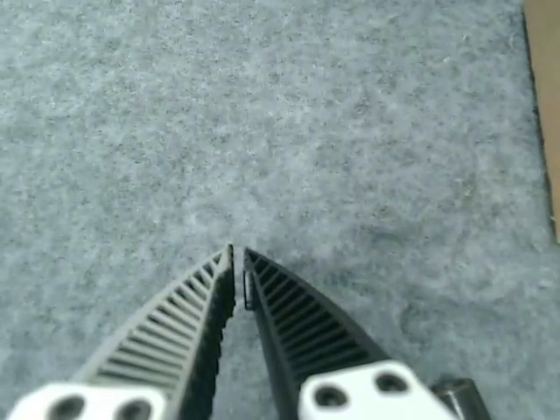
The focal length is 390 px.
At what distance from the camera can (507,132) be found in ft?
0.651

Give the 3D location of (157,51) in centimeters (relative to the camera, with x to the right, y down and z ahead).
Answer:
(-6.4, -8.5, 20.8)

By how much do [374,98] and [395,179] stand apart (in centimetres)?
4.8

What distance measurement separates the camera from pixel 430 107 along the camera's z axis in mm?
202

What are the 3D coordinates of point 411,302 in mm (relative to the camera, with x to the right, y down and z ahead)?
(53, 36, 158)

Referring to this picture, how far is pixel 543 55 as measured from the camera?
20.2 centimetres

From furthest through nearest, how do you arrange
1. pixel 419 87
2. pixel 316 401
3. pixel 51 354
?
1. pixel 419 87
2. pixel 51 354
3. pixel 316 401

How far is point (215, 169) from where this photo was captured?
179mm

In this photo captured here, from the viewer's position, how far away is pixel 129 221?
0.166m

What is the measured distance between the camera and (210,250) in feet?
0.531

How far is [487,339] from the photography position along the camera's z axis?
0.504ft

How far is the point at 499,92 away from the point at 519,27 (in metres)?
0.055

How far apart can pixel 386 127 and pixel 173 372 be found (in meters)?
0.155

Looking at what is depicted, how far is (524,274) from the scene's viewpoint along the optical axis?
167 millimetres

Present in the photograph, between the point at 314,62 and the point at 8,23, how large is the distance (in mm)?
170

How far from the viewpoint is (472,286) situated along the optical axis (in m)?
0.163

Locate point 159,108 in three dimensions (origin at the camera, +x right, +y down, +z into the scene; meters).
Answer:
(-0.058, -0.050, 0.192)

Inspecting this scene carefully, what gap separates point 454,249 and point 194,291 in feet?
0.380

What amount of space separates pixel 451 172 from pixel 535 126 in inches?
2.22

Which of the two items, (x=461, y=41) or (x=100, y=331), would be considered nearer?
(x=100, y=331)

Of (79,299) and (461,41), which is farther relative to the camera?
(461,41)

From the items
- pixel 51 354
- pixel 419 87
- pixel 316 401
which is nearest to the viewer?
pixel 316 401

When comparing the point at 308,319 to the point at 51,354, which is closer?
the point at 308,319
